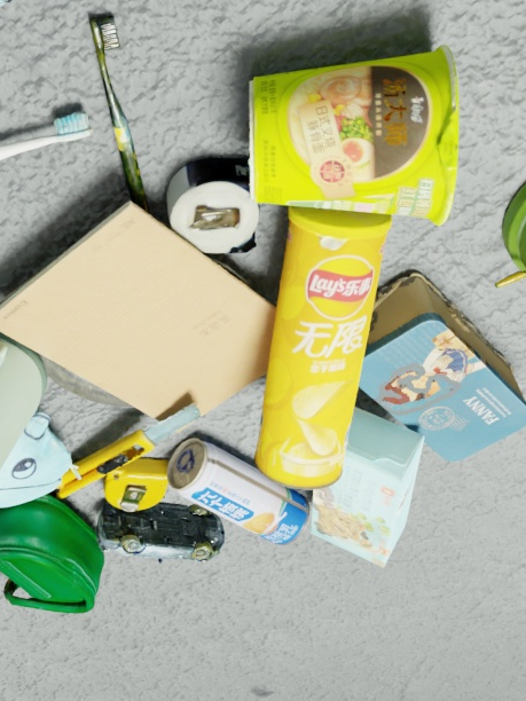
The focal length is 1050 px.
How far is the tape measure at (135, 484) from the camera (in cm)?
94.9
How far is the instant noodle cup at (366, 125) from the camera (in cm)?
66.5
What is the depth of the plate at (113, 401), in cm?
81.3
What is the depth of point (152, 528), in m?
0.961
